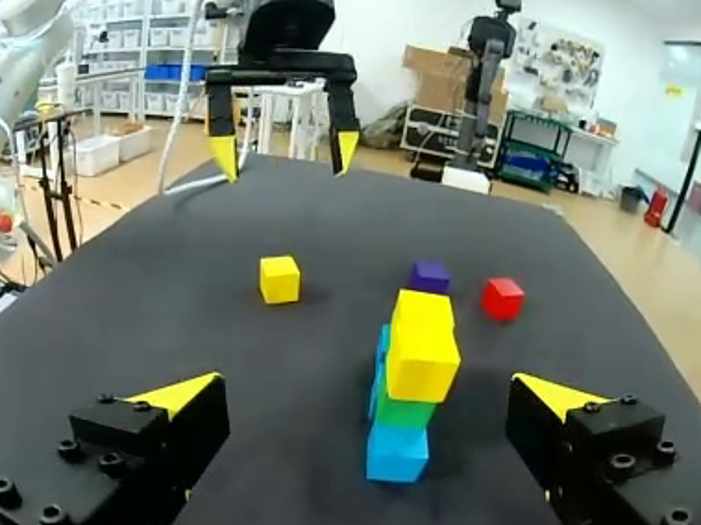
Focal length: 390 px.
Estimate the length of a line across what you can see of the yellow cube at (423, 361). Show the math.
Real span: about 4.2 cm
Opposite edges: (423, 322), (423, 402)
Span in the image = 402 - 322 = 80 px
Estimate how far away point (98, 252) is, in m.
0.34
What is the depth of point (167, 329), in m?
0.28
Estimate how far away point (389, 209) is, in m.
0.58
